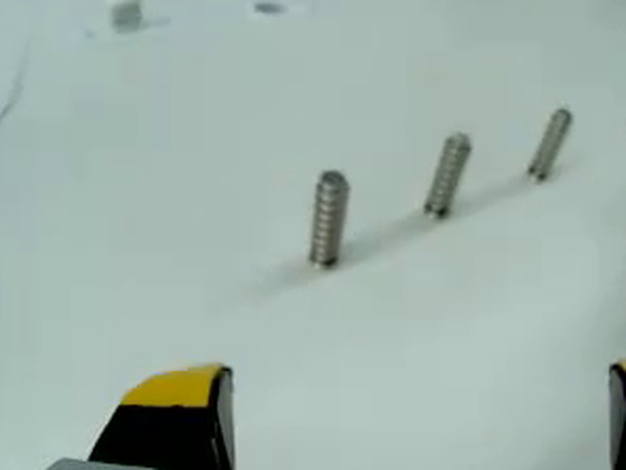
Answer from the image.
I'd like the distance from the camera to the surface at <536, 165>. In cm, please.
29.1 cm.
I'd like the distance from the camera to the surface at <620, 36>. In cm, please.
57.5 cm.
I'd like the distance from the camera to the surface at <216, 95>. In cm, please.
33.5 cm.
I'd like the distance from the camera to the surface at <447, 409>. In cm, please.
18.3 cm.
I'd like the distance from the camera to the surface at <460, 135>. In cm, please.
22.6 cm.
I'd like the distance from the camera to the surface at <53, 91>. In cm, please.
32.5 cm.
